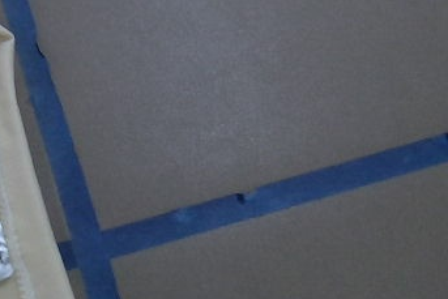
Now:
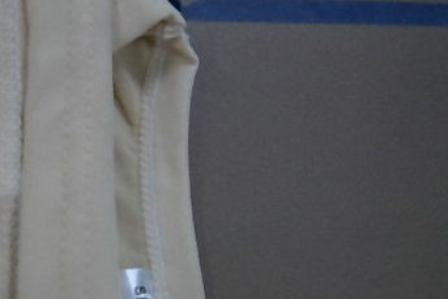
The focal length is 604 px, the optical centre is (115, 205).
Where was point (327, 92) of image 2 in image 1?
out of view
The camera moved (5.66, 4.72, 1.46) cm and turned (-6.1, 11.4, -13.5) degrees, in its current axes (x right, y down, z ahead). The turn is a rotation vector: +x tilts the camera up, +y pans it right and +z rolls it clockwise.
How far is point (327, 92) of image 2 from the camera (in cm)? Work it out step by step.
Same point in image 1: out of view, so can't triangulate
Depth by eye: about 21.1 cm
